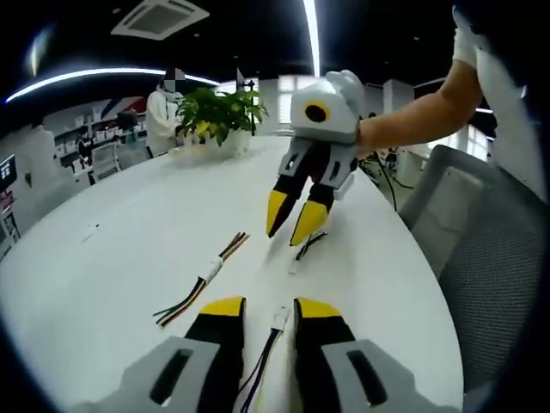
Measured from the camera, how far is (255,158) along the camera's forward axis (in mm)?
699

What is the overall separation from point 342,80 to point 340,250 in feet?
0.657

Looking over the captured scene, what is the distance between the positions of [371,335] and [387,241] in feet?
0.512

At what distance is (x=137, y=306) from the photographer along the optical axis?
0.415 ft

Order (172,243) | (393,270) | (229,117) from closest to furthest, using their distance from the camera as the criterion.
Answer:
(393,270), (172,243), (229,117)

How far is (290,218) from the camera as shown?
0.934ft

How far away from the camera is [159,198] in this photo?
1.205 feet

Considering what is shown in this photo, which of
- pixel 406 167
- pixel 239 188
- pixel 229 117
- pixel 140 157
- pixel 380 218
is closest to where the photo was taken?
pixel 380 218

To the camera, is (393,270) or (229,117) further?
(229,117)

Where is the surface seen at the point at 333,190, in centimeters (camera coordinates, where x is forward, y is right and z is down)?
(17.6, 6.1, -2.3)

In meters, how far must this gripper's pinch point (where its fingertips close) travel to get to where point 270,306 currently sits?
0.039

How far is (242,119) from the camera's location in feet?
2.105

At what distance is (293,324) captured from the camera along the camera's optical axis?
13.0 cm

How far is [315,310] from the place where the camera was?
90 millimetres

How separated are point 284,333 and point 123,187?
0.669 m

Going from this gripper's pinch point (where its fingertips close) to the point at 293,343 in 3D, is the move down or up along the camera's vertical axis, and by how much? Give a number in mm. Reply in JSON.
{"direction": "down", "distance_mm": 50}

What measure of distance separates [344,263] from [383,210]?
193 millimetres

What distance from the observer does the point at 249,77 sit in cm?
477.5

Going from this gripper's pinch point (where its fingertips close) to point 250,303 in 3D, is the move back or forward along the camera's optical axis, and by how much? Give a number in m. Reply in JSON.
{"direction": "forward", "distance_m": 0.025}

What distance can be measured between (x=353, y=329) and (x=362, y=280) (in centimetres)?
6.2

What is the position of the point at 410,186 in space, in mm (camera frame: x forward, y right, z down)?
(2828, 2733, -545)

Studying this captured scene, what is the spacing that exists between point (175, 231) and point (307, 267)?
0.199 m

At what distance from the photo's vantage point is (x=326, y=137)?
0.621 ft

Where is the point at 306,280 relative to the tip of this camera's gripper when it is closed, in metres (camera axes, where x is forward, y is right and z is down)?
(0.051, 0.037, 0.017)

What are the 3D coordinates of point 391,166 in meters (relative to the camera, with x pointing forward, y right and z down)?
(3.239, 2.568, -1.022)

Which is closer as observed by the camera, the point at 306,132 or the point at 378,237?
the point at 306,132

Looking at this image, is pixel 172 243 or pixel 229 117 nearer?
pixel 172 243
